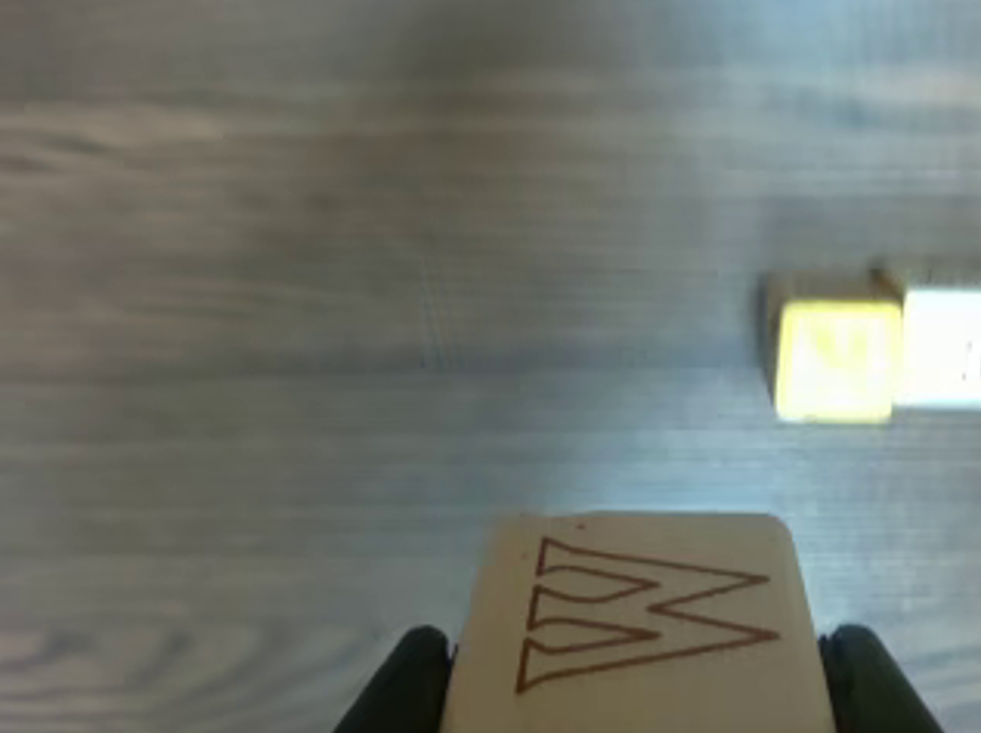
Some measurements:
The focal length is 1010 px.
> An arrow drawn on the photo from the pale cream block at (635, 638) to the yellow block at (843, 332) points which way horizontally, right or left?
right
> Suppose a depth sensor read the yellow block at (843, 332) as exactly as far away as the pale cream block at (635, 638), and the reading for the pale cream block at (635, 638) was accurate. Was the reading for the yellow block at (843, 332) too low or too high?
too low
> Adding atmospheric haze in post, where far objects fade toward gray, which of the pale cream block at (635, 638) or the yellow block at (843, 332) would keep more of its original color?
the pale cream block
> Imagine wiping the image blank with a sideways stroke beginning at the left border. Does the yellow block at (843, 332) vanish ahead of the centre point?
no
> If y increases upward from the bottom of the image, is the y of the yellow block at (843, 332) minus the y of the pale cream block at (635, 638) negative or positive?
positive
